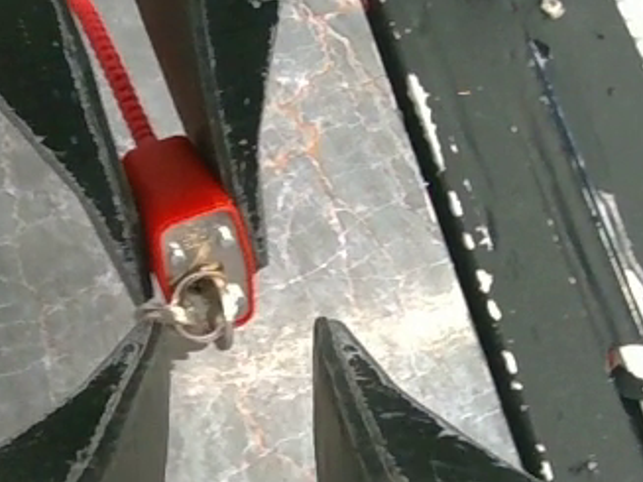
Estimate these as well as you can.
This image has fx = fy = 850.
Q1. Give me the range from the camera to point 563,168. [centimeters] Round it. Tell me briefly.
A1. Its depth is about 37 cm.

Q2. what is distance of point 392,183 to the camera
[centimeters] Round it. Tell me briefly.
A2. It's about 35 cm away.

Q3. Determine the distance from point 563,168 to point 91,359. [centimeters] Round it. Tell me briefly.
A3. approx 21 cm

Q4. How far is point 111,164 from me, looking through this camera, in centimeters? Round it. Tell me briefly.
A4. Roughly 15 cm from the viewpoint.

Q5. camera to point 309,315 distance pls
[centimeters] Round it. Tell me briefly.
A5. 32 cm.

